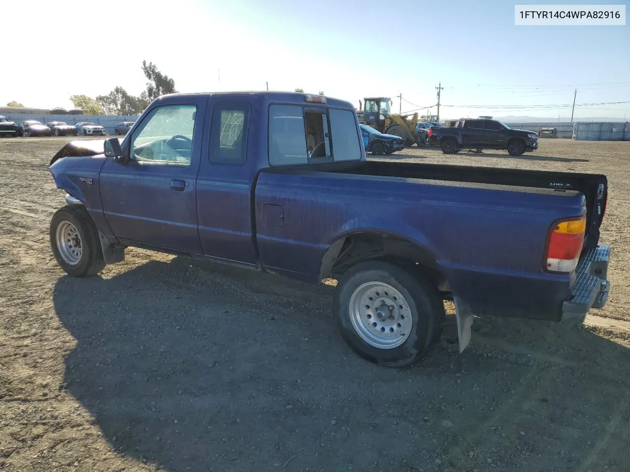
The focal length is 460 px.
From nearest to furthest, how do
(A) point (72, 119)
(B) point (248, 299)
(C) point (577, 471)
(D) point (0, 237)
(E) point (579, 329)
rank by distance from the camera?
(C) point (577, 471), (E) point (579, 329), (B) point (248, 299), (D) point (0, 237), (A) point (72, 119)

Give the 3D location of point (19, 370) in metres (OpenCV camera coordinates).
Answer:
(-2.20, 1.00, 3.40)

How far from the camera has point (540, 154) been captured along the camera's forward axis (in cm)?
2503

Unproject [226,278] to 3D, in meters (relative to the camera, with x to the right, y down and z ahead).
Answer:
(-1.03, 0.49, 5.31)

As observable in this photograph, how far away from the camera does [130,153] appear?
4.63 m

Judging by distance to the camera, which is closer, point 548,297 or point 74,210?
point 548,297

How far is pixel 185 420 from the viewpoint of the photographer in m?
2.87

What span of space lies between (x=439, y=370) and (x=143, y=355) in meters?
2.30

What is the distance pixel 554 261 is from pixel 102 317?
381 cm

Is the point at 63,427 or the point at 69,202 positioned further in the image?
the point at 69,202

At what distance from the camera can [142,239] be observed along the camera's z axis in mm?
4719

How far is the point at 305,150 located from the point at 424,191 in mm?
1630

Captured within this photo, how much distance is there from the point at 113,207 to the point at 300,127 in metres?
2.15

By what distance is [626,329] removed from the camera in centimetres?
400

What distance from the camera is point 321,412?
2963 mm

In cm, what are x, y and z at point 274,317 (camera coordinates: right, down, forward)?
(-38, 77, 431)

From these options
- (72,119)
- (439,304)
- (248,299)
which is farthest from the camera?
(72,119)

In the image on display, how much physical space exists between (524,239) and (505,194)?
0.29 meters

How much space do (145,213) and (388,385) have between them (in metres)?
2.85

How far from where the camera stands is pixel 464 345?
3209 mm

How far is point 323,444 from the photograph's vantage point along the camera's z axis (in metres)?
2.67

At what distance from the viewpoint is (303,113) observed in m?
4.35

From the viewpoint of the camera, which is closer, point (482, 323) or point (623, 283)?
point (482, 323)
